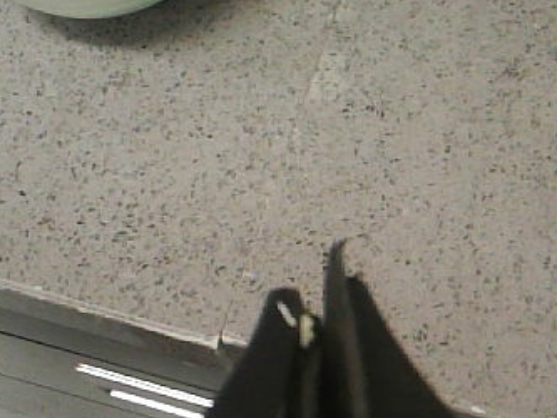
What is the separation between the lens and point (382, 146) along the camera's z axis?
0.331 m

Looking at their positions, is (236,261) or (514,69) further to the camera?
(514,69)

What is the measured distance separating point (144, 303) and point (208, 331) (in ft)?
0.089

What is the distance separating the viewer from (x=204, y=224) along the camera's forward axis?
32.6 centimetres

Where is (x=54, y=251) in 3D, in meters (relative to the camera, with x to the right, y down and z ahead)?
(-0.087, 0.016, 0.329)

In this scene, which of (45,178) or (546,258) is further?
(45,178)

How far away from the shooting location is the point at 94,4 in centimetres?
33.3

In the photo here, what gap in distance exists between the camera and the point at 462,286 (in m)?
0.303

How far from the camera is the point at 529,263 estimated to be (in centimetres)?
30.3

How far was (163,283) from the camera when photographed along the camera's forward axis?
31.8cm

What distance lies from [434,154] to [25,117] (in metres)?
0.175

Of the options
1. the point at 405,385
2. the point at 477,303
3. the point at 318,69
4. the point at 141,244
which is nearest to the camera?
the point at 405,385

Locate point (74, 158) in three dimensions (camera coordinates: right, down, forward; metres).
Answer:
(-0.085, -0.022, 0.346)

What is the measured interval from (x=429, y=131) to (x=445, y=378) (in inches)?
3.91

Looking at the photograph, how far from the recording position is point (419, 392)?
0.283 feet

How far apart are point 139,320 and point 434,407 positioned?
24.0 cm

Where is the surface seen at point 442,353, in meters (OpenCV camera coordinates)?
(0.058, 0.051, 0.294)

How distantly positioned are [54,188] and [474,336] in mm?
176

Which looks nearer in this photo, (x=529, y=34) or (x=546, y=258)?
(x=546, y=258)

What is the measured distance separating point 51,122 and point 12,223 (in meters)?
0.047

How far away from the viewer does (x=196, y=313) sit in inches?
12.27

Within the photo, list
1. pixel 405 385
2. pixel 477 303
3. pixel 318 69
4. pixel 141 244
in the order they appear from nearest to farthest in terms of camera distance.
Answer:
pixel 405 385 → pixel 477 303 → pixel 141 244 → pixel 318 69

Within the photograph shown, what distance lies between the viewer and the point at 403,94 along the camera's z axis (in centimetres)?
34.0
